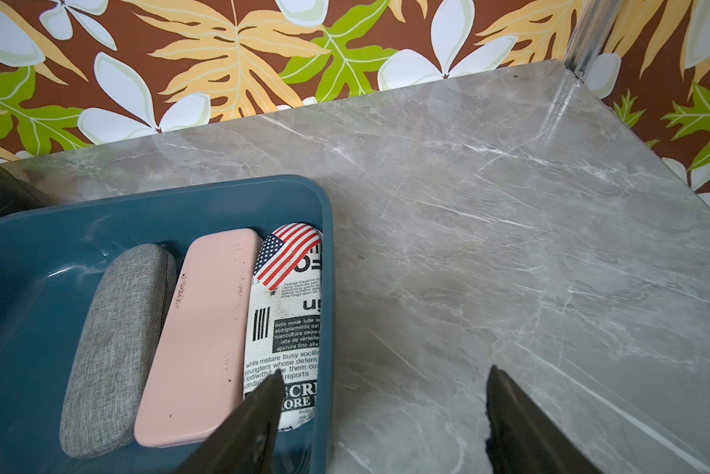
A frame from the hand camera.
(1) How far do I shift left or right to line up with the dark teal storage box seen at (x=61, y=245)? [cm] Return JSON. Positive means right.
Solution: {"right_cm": -33.2}
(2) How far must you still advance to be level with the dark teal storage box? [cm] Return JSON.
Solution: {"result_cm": 17.9}
